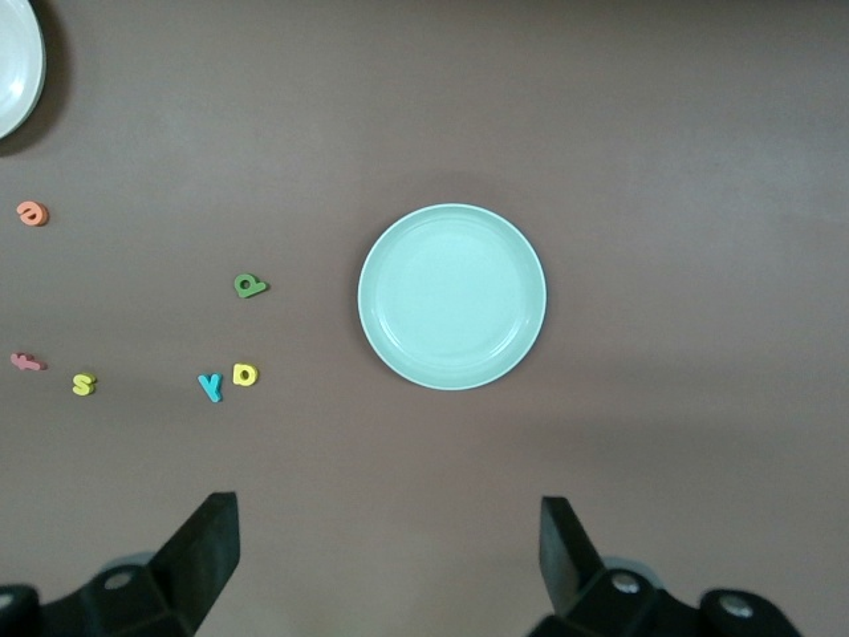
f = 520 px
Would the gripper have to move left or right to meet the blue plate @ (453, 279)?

right

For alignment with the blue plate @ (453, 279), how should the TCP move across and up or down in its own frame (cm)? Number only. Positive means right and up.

4.2, 5.8

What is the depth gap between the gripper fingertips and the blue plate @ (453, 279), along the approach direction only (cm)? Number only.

40.1

